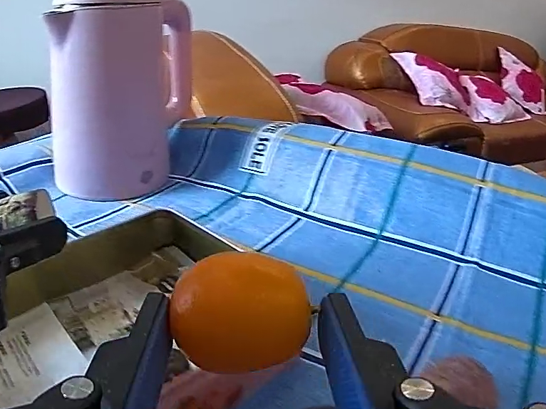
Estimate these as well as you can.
Q: How much jaw opening does the large orange located at column 239, row 309 require? (Unit: cm) Digits only.
A: 3.7
Q: Work out how far the large orange located at column 239, row 309 is from the camera's viewpoint. (Unit: cm) Digits only.
A: 10.7
